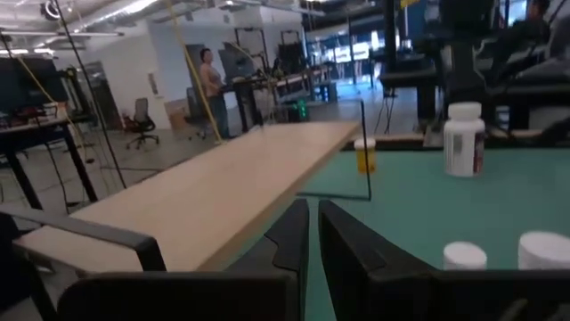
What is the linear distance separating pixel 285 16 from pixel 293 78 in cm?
104.1

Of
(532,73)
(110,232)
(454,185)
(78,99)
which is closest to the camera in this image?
(110,232)

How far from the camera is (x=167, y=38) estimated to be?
4.632 metres

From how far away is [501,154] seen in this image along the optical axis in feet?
1.969

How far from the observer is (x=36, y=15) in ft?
13.244

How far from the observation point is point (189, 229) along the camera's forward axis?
21.6cm

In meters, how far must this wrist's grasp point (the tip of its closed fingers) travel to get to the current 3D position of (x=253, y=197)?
0.151

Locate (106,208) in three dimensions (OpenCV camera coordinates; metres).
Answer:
(-0.176, 0.044, 0.278)

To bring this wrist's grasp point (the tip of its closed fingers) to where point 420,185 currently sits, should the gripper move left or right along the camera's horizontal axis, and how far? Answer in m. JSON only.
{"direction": "right", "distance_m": 0.236}

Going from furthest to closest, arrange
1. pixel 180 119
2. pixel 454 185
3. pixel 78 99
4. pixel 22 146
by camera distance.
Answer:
pixel 180 119 > pixel 78 99 > pixel 22 146 > pixel 454 185

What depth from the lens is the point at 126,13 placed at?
4442mm

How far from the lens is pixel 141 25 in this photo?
4.511m

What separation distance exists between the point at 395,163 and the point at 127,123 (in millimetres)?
5101

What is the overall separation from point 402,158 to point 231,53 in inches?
155.09

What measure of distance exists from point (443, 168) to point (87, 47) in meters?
5.481

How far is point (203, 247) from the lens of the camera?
0.190m

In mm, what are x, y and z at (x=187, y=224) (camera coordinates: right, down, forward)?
(-78, 47, 224)

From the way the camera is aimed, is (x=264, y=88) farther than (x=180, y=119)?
No

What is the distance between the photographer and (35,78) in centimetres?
229.7

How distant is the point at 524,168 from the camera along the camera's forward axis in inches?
20.64

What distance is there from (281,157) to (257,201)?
4.67 inches

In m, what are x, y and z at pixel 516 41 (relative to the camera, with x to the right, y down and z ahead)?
(0.370, -0.197, 0.462)

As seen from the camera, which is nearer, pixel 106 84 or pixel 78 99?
pixel 78 99

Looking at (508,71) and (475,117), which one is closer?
(475,117)

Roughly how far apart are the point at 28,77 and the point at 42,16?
2.665m

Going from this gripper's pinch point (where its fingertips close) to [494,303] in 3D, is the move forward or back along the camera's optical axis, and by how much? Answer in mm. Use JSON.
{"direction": "back", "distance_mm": 74}

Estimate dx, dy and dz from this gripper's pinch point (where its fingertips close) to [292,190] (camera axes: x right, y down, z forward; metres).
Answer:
(-0.005, 0.007, 0.164)
